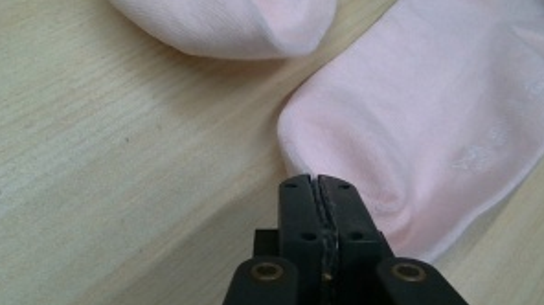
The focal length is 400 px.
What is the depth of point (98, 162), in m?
0.109
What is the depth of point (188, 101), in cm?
12.2
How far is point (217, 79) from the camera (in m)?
0.127
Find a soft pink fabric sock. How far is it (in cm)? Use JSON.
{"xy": [427, 118], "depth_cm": 14.2}
